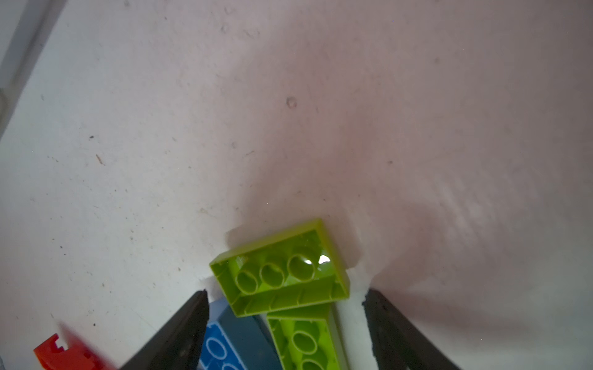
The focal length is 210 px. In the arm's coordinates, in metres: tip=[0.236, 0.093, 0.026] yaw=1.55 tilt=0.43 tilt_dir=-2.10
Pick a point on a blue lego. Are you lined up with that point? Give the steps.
Blue lego: at (237, 347)
Going straight down, the gripper lands at: (287, 292)
Gap right in the image ≈ -0.022 m
Gap up in the image ≈ -0.030 m
Image right, in the arm's axes = (cos(yaw), sin(yaw)) = (cos(1.55), sin(1.55)) = (0.021, 1.000)
Image up, in the arm's axes = (-sin(yaw), cos(yaw)) = (-1.000, 0.021)
Move = gap right × image right + gap up × image up = -0.022 × (0.021, 1.000) + (-0.030) × (-1.000, 0.021) = (0.030, -0.023) m
Goal = tip + move = (0.236, 0.093) + (0.030, -0.023) = (0.266, 0.070) m
Length of the move = √(0.030² + (-0.023)²) = 0.038 m
Lined up (within 0.02 m)? 0.038 ≥ 0.02, so no
